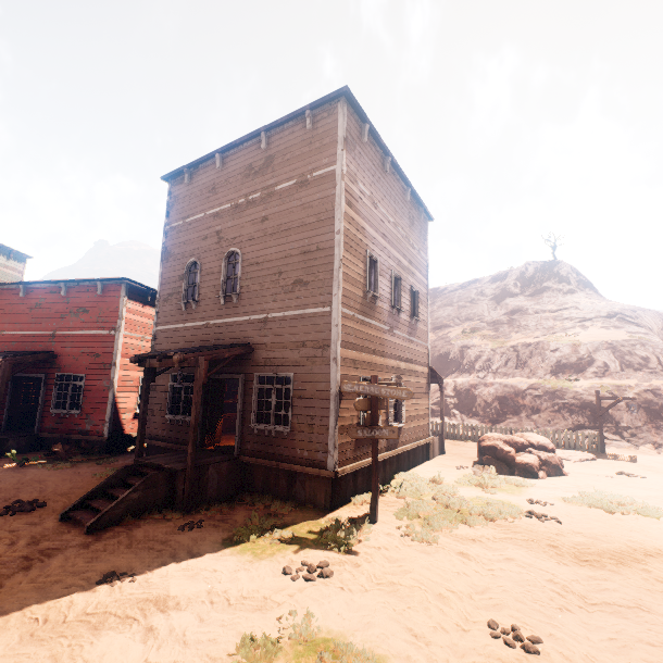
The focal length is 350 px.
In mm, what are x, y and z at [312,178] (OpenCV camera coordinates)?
(-544, -4384, 10055)

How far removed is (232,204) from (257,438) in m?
7.66

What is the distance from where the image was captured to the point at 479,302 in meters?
47.0

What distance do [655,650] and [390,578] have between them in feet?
10.7

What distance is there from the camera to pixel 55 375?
13933 millimetres

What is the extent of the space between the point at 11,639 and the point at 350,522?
18.0 ft

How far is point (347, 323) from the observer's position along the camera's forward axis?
9292mm

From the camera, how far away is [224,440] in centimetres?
1266

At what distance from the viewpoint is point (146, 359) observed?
9483 millimetres

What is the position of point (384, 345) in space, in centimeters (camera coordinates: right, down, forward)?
(172, 44, 1131)

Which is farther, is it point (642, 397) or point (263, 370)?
point (642, 397)

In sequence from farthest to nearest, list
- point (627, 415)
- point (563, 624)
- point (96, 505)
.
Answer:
point (627, 415), point (96, 505), point (563, 624)

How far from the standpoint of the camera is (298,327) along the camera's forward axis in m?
9.51

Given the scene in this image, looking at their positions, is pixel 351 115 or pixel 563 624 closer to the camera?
pixel 563 624

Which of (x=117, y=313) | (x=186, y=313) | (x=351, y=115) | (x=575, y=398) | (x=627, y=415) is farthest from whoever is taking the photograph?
(x=575, y=398)

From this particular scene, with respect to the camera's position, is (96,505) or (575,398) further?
(575,398)

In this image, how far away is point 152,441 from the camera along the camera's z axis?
11963 mm

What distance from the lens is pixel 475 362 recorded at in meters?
29.9

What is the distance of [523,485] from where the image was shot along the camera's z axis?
10859 mm

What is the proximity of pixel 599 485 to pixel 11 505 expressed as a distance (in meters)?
16.6

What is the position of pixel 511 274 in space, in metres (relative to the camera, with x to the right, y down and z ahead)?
(25.82, -8.19, 49.95)

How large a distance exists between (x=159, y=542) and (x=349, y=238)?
27.0 ft

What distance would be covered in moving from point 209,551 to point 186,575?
813mm
